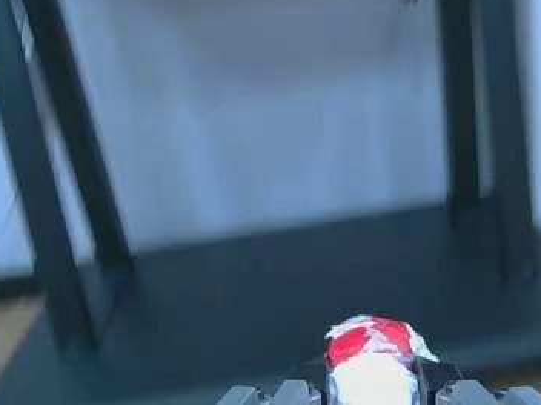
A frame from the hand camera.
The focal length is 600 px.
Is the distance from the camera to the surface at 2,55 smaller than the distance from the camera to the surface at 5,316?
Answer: Yes
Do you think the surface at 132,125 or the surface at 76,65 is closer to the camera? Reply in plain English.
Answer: Of the surface at 132,125 and the surface at 76,65, the camera is closer to the surface at 76,65.
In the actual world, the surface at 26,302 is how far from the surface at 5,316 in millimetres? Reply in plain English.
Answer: Measured in 3D, the distance from the surface at 26,302 to the surface at 5,316 is 41 mm.
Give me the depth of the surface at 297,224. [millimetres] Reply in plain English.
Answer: From the lens, the surface at 297,224 is about 981 mm away.
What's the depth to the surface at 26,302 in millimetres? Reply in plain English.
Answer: Seen from the camera, the surface at 26,302 lies at a depth of 1074 mm.
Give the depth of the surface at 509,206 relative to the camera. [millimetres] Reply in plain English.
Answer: The z-distance from the camera to the surface at 509,206 is 673 mm.
